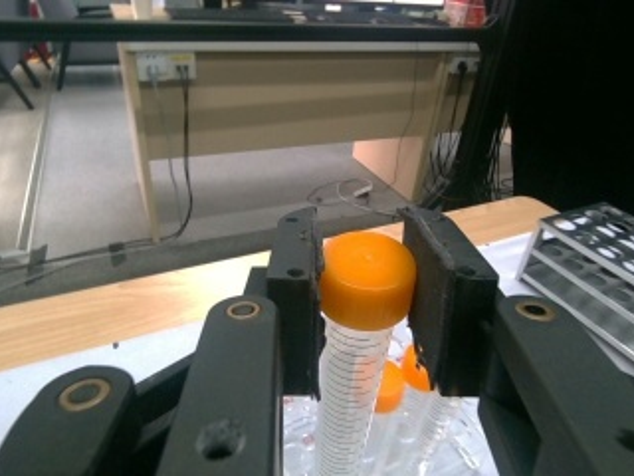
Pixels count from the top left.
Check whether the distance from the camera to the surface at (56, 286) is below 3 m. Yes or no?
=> Yes
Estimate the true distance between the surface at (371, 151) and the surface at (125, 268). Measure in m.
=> Around 1.34 m
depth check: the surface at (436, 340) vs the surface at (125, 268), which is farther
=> The surface at (125, 268)
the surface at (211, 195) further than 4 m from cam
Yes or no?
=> No
